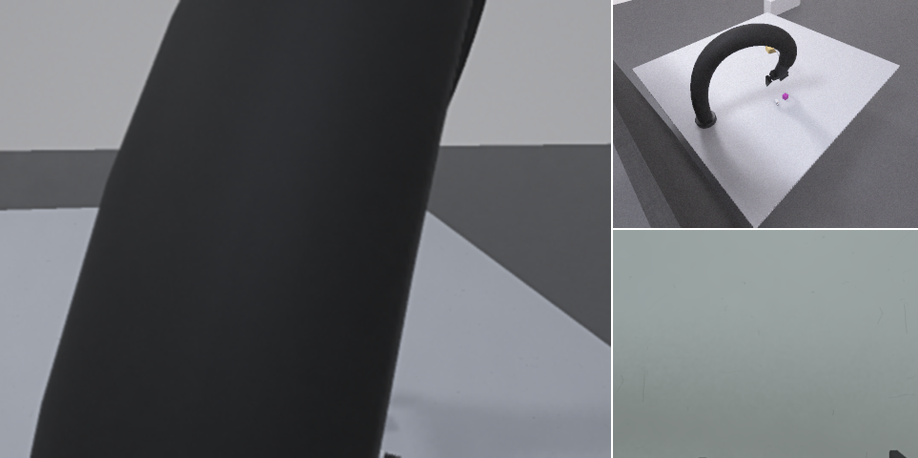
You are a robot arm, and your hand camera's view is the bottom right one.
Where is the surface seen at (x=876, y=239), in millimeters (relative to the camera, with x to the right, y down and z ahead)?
(71, -67, 204)

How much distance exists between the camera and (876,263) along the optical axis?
20.2 centimetres

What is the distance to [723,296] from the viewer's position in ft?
0.702

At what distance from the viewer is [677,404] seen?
0.685ft

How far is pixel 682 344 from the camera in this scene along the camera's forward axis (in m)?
0.214

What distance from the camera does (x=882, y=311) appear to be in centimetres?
19.7

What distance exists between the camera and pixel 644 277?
0.224 metres

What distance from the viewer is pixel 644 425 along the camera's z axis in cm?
21.0

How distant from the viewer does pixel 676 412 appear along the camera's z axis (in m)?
0.208

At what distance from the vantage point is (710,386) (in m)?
0.207
